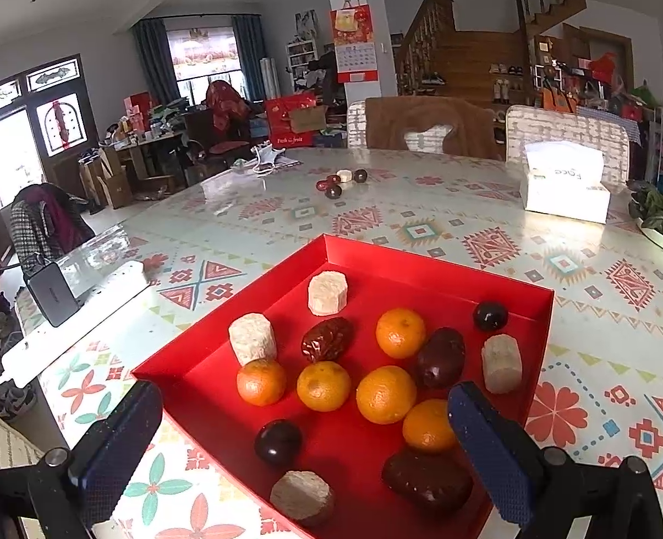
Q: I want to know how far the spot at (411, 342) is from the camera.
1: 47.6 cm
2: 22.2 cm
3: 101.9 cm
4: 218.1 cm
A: 2
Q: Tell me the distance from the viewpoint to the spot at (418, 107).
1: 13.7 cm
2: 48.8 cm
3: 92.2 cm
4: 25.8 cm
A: 3
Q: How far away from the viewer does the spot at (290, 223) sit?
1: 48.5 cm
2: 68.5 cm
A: 1
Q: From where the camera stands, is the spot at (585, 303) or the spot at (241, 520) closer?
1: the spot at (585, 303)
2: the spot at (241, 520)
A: 2
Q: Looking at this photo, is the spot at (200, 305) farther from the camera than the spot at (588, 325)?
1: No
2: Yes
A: 2
